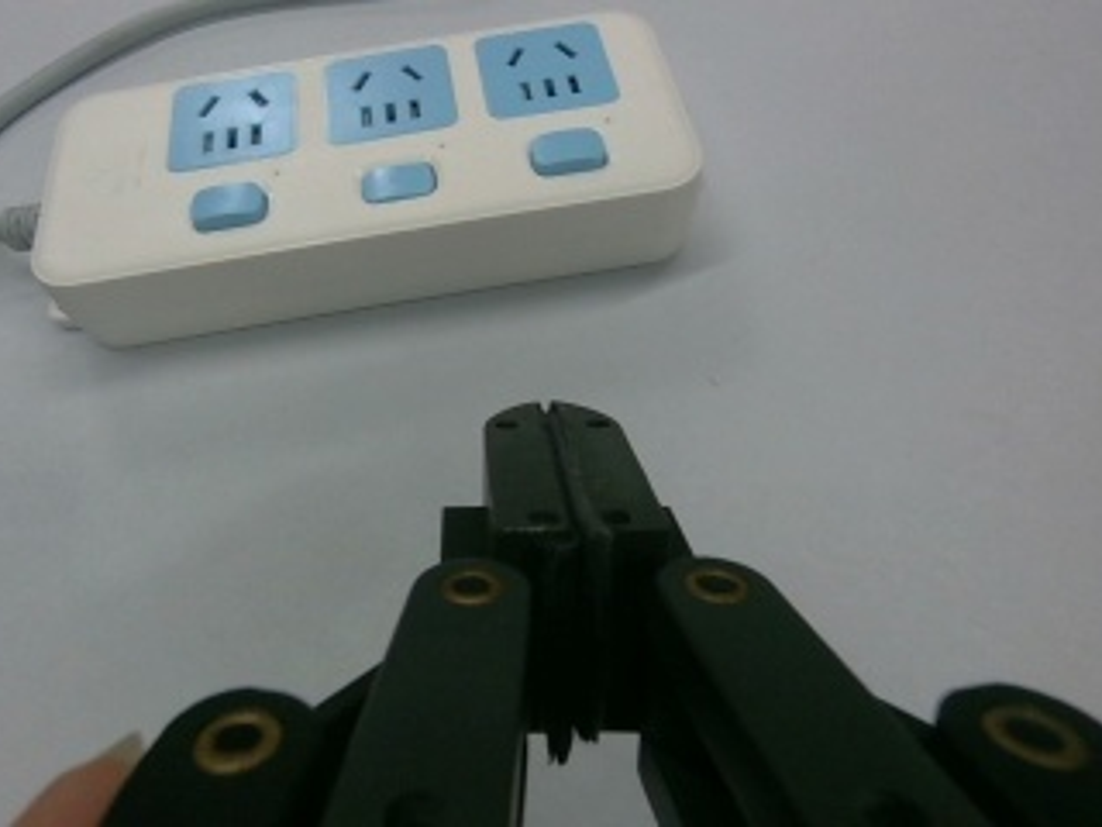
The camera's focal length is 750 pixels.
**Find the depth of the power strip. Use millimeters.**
185 millimetres.

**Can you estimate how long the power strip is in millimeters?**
165 millimetres.

